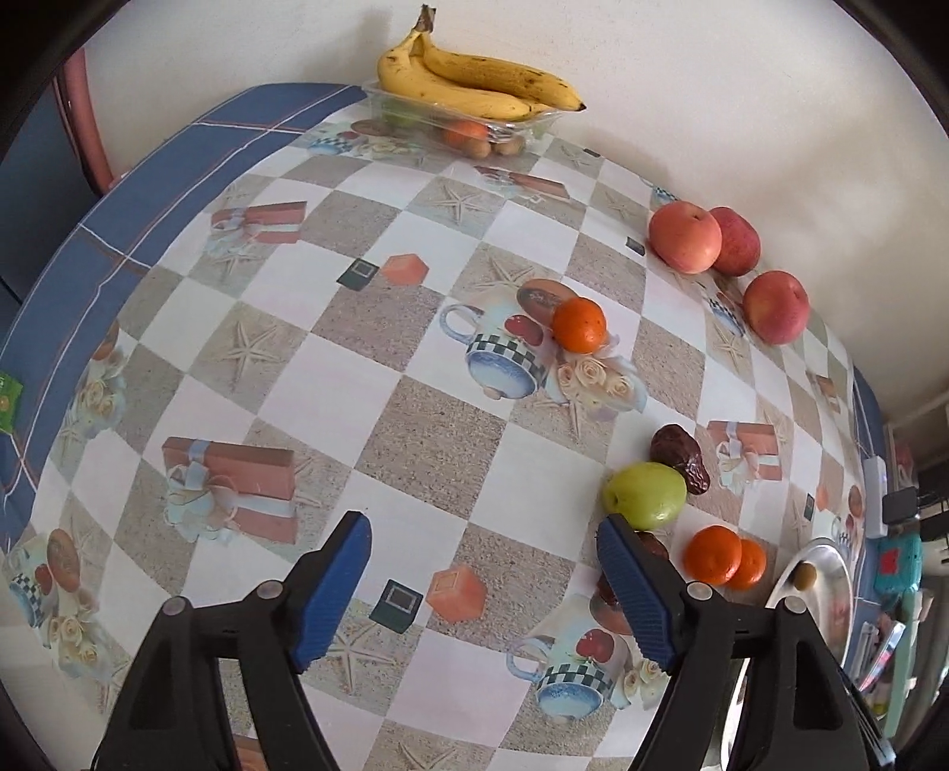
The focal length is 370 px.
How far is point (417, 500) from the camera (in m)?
0.185
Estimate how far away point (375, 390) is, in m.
0.200
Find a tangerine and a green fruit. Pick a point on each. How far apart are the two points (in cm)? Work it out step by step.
Tangerine: pixel (578, 325), depth ≈ 20.9 cm
Green fruit: pixel (647, 493), depth ≈ 17.6 cm
Offset in the image plane ≈ 10.0 cm
Depth offset = 20.9 - 17.6 = 3.3 cm
Straight-line distance = √(offset in the image plane² + depth offset²) = √(10.0² + 3.3²) = 10.5 cm
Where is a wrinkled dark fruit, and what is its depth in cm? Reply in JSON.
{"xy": [674, 448], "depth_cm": 19.5}
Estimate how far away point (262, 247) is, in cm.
21.5
